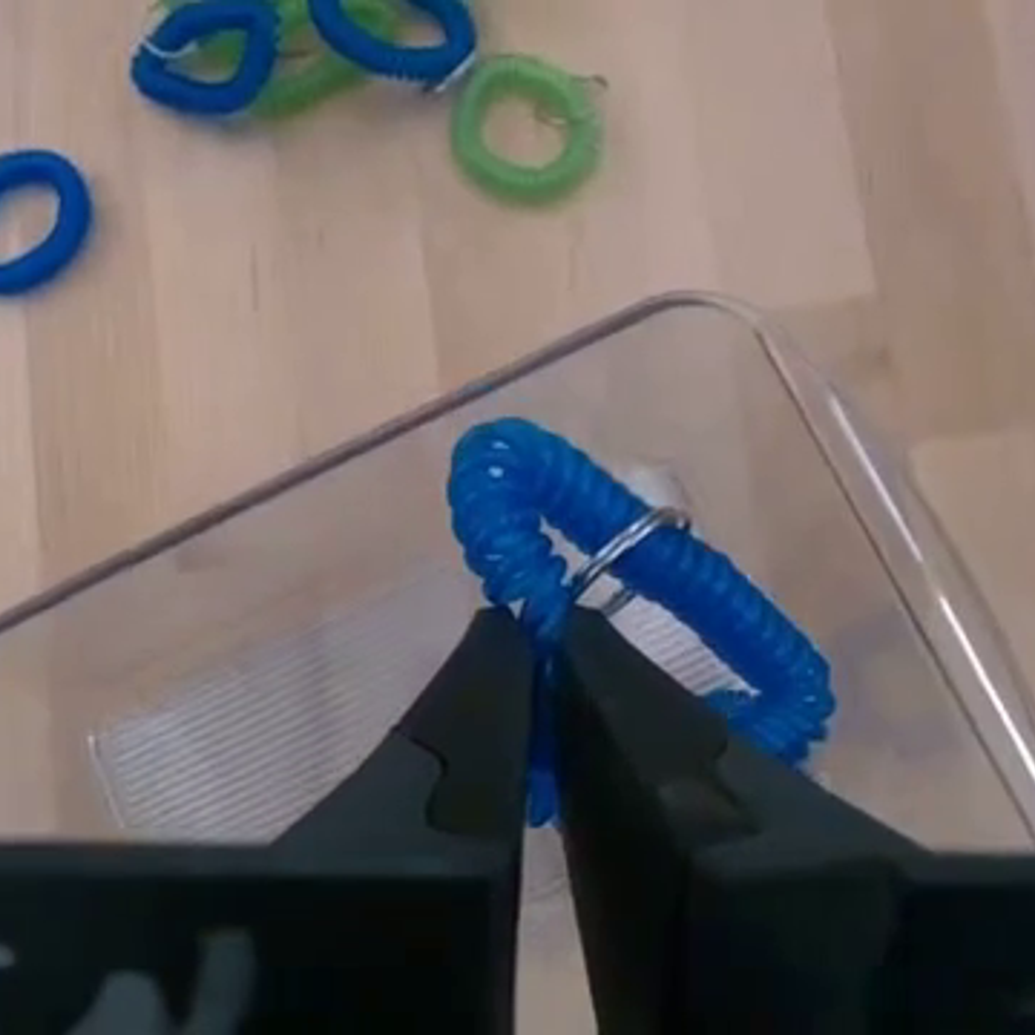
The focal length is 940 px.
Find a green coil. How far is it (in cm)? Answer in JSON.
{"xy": [513, 73], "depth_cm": 30.7}
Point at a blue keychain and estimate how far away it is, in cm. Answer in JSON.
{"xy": [429, 67], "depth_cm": 30.2}
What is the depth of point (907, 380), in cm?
28.3
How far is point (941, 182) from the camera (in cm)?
29.0
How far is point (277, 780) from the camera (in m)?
0.288
